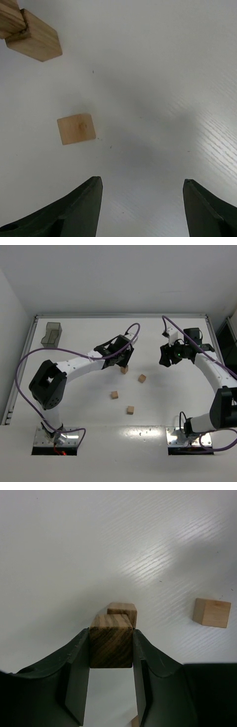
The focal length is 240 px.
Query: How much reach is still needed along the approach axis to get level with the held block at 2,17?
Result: 13.6 cm
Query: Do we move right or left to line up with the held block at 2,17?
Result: Left
